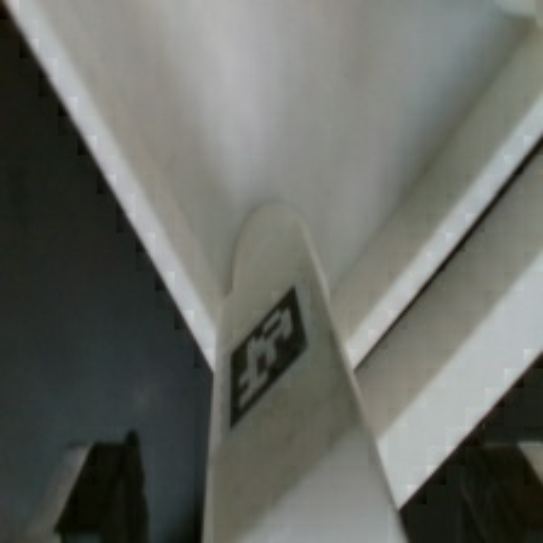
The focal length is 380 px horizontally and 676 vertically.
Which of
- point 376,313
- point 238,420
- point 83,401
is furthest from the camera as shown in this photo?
point 83,401

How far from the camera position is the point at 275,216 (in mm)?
144

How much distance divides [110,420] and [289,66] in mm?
111

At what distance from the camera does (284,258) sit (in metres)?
0.113

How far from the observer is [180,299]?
125mm

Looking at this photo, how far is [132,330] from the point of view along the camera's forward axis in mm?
157

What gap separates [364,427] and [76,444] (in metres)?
0.145

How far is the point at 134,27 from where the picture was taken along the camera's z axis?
5.25 inches

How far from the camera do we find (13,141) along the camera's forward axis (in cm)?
13.9

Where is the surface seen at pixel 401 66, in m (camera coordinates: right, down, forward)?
(0.047, -0.042, 0.144)

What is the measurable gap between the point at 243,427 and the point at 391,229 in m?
0.092

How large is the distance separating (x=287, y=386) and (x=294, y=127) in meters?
0.080

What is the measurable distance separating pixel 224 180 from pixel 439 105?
84 mm

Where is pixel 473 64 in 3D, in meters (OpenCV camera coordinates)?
(0.075, -0.043, 0.146)

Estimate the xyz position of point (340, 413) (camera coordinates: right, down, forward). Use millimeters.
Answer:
(11, 14, 65)

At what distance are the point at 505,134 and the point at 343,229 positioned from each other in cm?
5.8

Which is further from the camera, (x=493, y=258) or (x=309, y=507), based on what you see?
(x=493, y=258)

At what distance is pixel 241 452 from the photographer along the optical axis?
7.6 cm

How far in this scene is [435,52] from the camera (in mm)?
144

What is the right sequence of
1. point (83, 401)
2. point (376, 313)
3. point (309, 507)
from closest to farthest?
point (309, 507)
point (376, 313)
point (83, 401)

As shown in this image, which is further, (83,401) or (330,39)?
(83,401)

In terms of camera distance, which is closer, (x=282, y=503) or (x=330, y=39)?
(x=282, y=503)

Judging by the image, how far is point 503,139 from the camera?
128 millimetres
